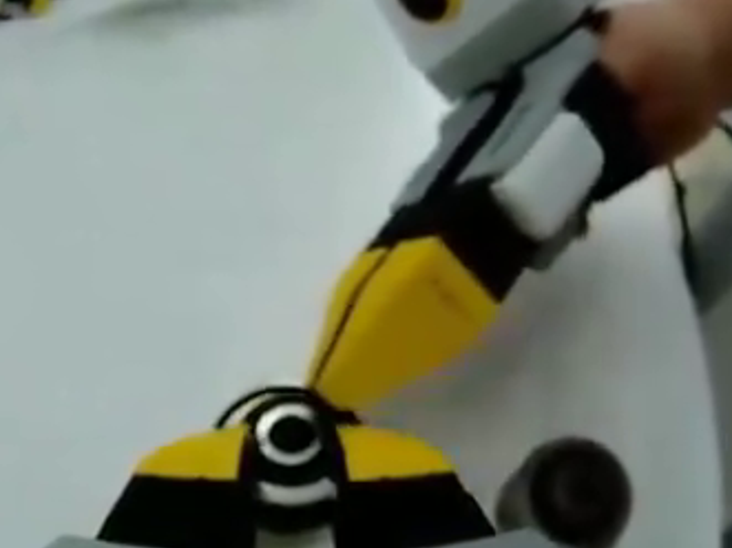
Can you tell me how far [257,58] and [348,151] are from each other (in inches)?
8.29

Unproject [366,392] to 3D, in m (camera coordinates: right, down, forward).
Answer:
(0.001, 0.030, 0.119)

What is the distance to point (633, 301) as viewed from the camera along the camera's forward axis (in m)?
0.208

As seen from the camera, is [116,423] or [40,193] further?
[40,193]

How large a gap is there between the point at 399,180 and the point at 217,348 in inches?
5.85

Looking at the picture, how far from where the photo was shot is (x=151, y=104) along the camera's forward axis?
0.330 meters

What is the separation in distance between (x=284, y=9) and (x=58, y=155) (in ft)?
1.548

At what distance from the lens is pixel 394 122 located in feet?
1.068

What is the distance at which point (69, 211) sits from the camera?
221 millimetres

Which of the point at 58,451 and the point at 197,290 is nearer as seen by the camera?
the point at 58,451

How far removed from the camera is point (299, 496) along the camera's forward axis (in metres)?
0.112

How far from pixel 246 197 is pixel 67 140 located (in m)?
0.165

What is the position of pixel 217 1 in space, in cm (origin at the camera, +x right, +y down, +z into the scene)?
(-22.2, -42.8, 62.2)

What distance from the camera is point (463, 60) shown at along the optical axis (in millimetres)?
157

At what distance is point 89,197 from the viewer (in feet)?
0.760

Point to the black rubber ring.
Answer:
(259, 405)

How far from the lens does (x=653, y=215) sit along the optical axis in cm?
26.7

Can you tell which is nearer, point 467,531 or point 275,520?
point 467,531
